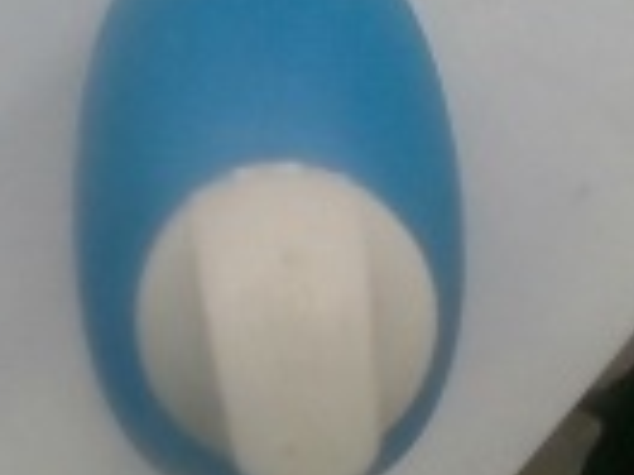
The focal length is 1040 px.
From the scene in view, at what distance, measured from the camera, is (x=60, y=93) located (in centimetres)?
28.7

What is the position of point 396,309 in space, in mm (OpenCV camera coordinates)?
(8, 8, 111)

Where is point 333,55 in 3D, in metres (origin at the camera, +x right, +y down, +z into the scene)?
(0.002, -0.023, 0.133)

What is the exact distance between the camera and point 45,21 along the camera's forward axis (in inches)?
11.17

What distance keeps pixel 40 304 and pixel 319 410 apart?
0.208m

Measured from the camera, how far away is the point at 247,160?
0.375ft

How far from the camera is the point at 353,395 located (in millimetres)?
104

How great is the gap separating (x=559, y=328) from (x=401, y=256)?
0.213 metres

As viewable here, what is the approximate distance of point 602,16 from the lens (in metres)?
0.300

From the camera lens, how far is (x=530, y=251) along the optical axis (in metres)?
0.309

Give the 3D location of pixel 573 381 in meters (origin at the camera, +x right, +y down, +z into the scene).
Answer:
(0.076, 0.043, 0.317)

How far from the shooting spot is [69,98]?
11.32 inches

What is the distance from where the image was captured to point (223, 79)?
124 mm

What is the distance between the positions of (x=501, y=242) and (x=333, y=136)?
196 mm

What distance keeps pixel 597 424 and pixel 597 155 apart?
1.112 feet

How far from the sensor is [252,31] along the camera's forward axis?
0.131 metres
